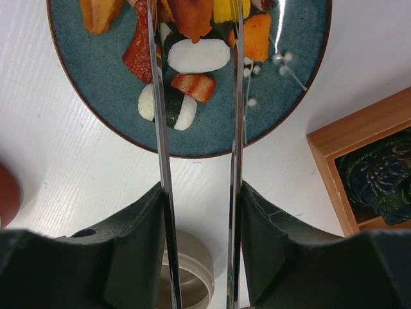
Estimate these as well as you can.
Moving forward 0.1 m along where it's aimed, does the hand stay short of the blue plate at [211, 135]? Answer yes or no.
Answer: no
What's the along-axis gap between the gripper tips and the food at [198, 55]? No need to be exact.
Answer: 9 cm
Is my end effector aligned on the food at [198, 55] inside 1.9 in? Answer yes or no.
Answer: yes
